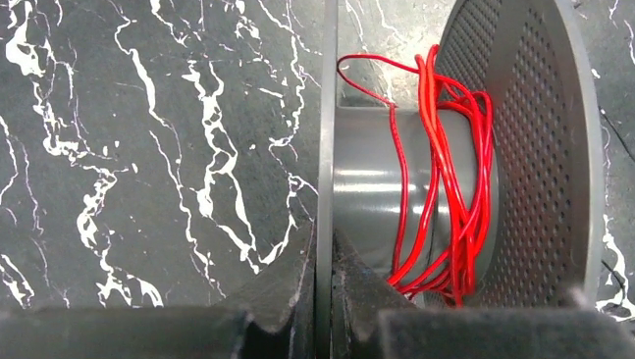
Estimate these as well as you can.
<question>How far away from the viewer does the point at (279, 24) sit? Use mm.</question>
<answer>303 millimeters</answer>
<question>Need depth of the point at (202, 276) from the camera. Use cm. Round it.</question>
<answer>33 centimeters</answer>
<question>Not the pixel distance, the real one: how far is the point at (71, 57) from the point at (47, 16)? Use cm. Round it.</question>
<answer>4 centimeters</answer>
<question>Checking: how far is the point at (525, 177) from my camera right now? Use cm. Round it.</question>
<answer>12 centimeters</answer>
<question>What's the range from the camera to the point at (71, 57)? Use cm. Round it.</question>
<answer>34 centimeters</answer>
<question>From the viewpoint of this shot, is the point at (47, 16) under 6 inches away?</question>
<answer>Nope</answer>
